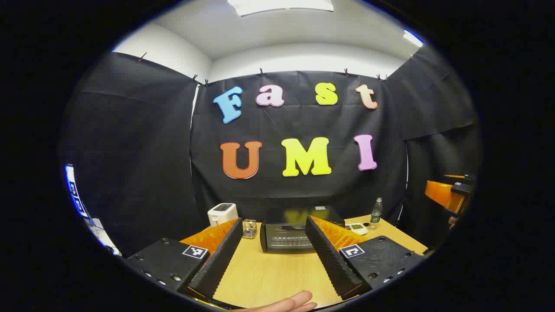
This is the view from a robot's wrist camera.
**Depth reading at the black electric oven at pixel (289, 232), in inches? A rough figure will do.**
Around 18 inches.

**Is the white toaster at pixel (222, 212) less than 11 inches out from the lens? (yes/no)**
No.

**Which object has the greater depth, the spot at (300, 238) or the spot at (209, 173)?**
The spot at (209, 173).

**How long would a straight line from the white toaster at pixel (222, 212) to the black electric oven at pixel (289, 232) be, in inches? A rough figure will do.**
Around 14 inches.

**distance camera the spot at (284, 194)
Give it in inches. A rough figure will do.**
Around 35 inches.

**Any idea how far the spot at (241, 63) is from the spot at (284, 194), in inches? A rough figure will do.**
Around 57 inches.

